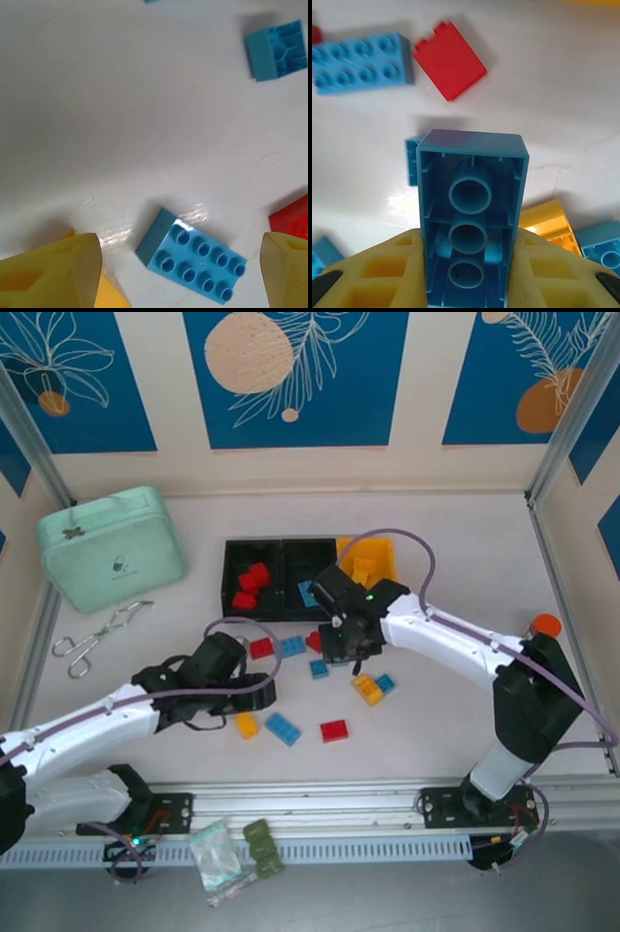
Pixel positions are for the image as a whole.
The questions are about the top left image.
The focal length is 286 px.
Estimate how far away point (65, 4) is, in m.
0.140
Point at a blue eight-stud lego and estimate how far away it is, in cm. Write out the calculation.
Location: (193, 257)
Edge pixels: (177, 283), (207, 235)
Apparent size = √((207 − 177)² + (283 − 235)²) = 57 px
True size ≈ 3.1 cm
Distance from the camera = focal length × true size ÷ apparent size = 286 × 3.1 ÷ 57 = 15.6 cm
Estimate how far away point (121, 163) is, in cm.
15.9
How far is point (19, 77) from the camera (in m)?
0.133
